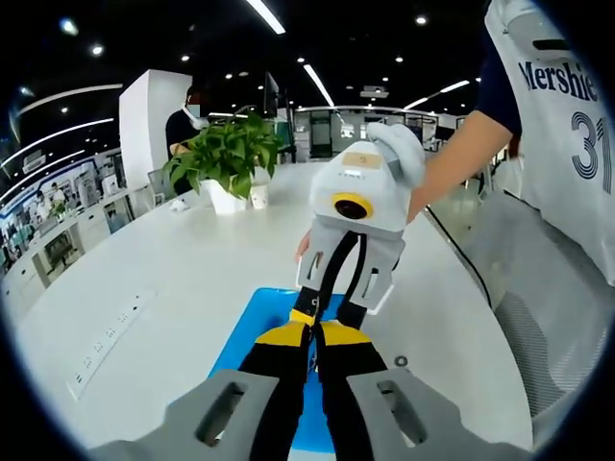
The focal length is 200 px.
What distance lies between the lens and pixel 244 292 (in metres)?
0.300

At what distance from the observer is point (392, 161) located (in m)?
0.126

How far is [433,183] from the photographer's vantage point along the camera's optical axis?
198 millimetres

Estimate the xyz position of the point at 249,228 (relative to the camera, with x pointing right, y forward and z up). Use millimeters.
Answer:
(-161, 523, 10)

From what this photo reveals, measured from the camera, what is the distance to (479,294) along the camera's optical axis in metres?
0.236

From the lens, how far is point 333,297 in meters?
0.218

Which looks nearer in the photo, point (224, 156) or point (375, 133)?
point (375, 133)

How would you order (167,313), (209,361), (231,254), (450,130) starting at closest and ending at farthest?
1. (209,361)
2. (167,313)
3. (231,254)
4. (450,130)

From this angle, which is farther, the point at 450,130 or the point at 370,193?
the point at 450,130

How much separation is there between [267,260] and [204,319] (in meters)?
0.169

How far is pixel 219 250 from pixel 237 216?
20.7cm

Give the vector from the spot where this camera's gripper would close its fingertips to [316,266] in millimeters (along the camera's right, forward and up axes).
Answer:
(2, 58, 28)

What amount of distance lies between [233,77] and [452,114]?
585.6cm

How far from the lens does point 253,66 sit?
9.091 feet

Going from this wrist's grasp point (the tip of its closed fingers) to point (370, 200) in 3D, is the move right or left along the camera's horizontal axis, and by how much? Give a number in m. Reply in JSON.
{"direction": "right", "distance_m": 0.034}

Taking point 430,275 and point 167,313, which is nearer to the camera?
point 167,313

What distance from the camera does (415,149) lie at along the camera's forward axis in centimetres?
12.1

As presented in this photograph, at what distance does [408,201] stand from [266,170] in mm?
553

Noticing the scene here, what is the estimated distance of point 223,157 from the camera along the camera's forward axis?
495mm

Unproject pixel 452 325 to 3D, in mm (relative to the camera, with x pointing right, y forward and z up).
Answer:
(192, 202, -126)

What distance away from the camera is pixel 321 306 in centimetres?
16.1

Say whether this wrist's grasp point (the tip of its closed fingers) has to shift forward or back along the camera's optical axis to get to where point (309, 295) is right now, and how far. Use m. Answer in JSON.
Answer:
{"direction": "forward", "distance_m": 0.049}

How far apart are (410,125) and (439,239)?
228.40 inches

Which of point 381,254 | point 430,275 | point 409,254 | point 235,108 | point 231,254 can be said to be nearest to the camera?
point 381,254

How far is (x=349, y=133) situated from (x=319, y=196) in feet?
18.671

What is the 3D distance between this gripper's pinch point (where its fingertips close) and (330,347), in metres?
0.035

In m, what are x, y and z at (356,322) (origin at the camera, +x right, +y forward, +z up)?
(0.038, 0.147, -0.072)
